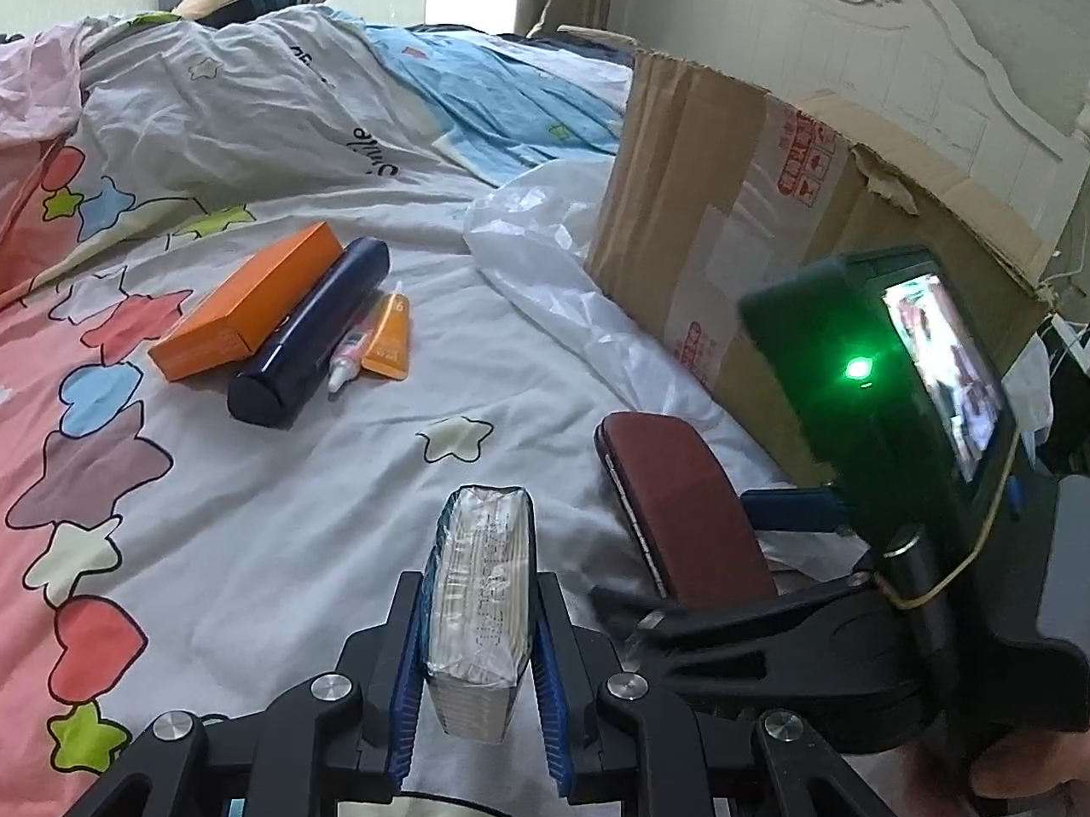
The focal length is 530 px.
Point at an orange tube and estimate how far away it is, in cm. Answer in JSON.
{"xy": [384, 339], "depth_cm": 26.7}
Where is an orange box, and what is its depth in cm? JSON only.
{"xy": [250, 302], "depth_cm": 21.8}
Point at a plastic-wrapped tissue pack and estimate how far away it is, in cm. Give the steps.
Location: (484, 603)
Edges: (429, 612), (529, 617)
Span in pixels = sqrt((529 - 429)**2 + (617 - 612)**2) = 100 px
Physical span ~ 1.9 cm
Distance = focal length * physical span / span in pixels = 530 * 1.9 / 100 = 10.1 cm
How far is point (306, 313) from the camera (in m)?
0.24
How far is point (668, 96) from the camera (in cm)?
20.8
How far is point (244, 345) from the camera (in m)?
0.21
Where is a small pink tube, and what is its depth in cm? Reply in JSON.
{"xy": [344, 366], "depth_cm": 24.8}
